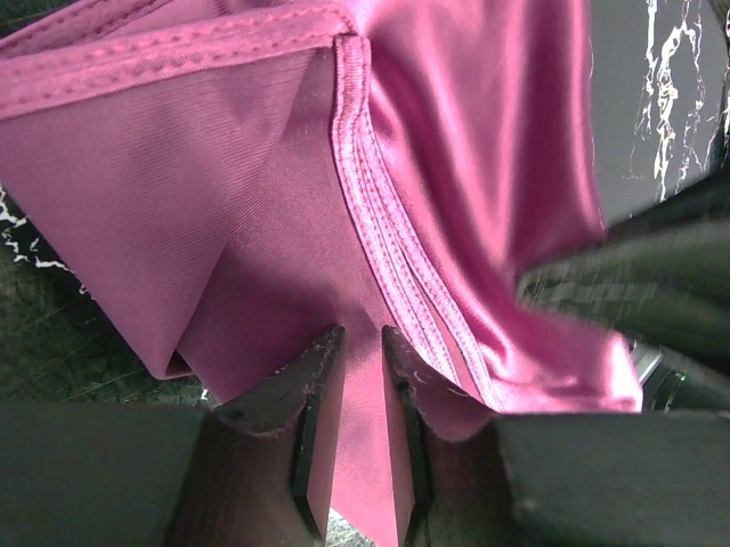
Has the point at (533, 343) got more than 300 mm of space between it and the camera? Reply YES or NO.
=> NO
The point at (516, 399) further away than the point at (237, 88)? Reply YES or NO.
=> YES
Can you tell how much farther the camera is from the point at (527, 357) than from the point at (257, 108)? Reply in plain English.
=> That's about 99 mm.
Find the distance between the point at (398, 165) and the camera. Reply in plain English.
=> Estimated at 147 mm.
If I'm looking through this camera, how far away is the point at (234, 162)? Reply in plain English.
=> 111 mm, roughly.
